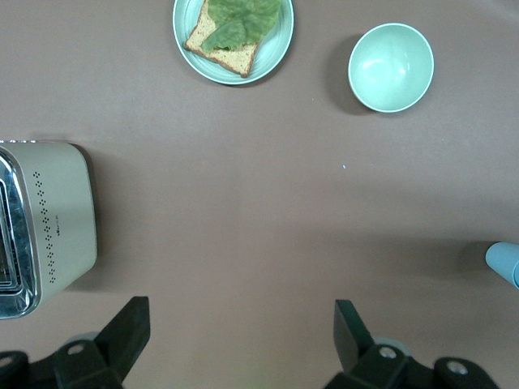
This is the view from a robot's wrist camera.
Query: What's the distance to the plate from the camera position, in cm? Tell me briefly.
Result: Somewhere near 53.0 cm.
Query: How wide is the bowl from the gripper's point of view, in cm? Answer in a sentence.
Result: That'd be about 13.5 cm.
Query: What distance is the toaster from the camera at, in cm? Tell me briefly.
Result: Around 45.7 cm.
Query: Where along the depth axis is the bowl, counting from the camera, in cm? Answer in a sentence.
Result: The camera is 52.7 cm from the bowl.
